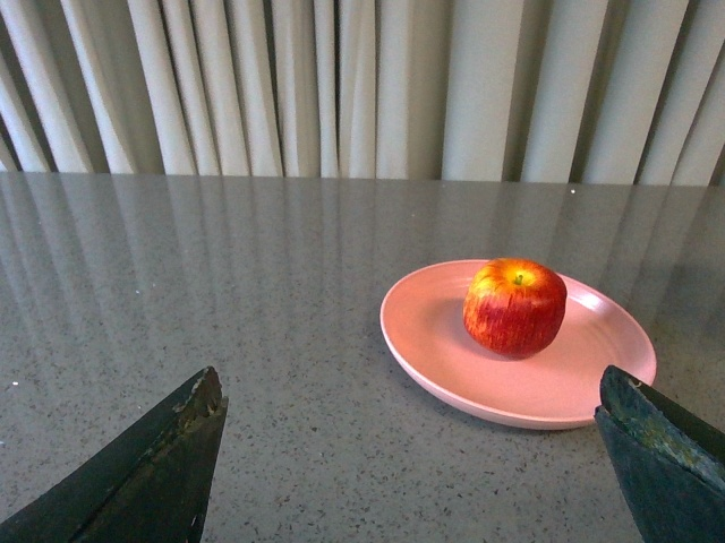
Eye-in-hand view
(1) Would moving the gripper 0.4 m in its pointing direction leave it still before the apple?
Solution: No.
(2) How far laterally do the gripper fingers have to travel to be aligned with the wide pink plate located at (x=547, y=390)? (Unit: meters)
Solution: 0.119 m right.
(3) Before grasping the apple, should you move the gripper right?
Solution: Yes.
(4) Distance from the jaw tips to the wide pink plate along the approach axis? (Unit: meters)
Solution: Approx. 0.152 m.
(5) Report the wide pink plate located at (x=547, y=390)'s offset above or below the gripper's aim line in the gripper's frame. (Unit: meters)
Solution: 0.153 m down.
